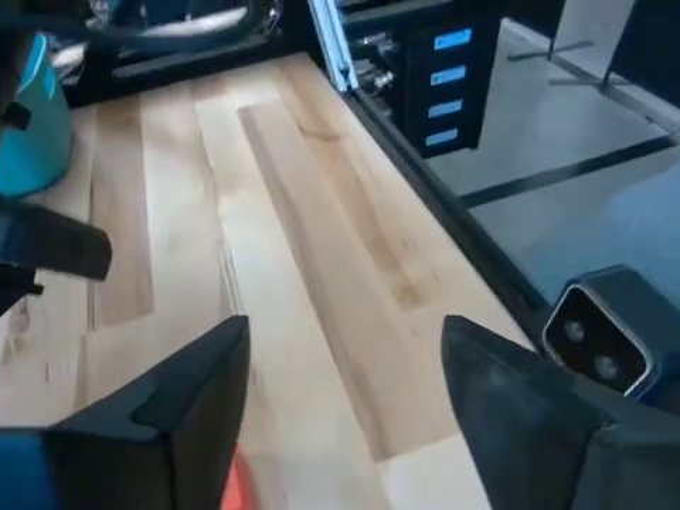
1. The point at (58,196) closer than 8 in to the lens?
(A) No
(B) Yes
A
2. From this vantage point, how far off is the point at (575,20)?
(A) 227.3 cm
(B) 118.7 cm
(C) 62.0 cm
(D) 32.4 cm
A
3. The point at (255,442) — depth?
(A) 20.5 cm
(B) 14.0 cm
A
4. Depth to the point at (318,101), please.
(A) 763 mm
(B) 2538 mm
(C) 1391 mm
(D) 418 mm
D
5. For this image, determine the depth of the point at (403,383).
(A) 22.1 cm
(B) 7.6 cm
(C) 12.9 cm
A
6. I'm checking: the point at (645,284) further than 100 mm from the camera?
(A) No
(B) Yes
B
